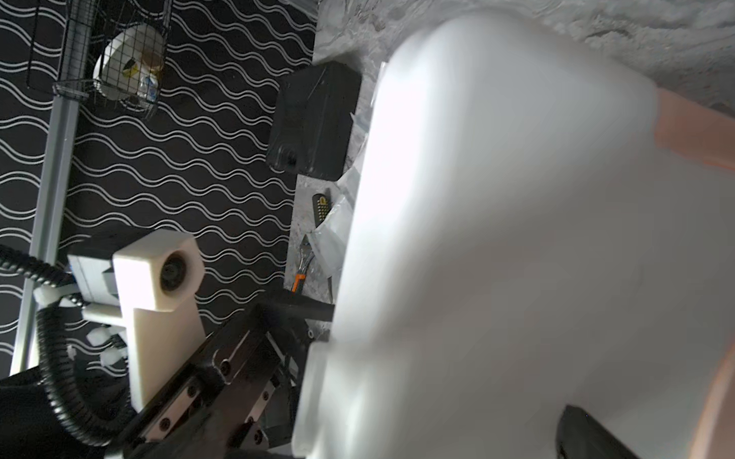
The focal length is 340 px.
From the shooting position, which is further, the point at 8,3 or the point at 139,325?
the point at 8,3

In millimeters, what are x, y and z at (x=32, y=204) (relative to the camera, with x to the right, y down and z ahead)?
(-534, -36, 596)

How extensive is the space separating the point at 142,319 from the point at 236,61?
2.301 feet

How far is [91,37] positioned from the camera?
24.15 inches

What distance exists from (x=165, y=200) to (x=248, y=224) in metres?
0.159

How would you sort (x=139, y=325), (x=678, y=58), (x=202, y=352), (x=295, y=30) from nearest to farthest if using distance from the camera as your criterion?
(x=139, y=325) < (x=202, y=352) < (x=678, y=58) < (x=295, y=30)

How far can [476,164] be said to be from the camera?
7.0cm

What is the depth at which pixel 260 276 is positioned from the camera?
2.673ft

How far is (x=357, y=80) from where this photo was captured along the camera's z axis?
0.613m

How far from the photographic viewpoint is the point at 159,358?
18.9cm

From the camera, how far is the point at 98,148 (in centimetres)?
64.2

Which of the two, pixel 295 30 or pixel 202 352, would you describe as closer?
pixel 202 352

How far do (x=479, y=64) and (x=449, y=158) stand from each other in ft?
0.058

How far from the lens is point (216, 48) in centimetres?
73.2

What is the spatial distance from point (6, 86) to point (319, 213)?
0.498m

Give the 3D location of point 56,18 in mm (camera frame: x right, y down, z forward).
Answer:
(-493, -314, 594)

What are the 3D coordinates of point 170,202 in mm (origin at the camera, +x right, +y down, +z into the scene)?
(-382, -48, 708)

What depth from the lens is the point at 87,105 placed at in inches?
24.75

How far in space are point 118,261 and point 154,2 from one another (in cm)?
68.3

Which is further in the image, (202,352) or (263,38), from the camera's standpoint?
(263,38)

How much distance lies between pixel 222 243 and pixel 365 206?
741 millimetres

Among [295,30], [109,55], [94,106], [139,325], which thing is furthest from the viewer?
[295,30]

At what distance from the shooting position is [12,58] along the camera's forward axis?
57.3 cm
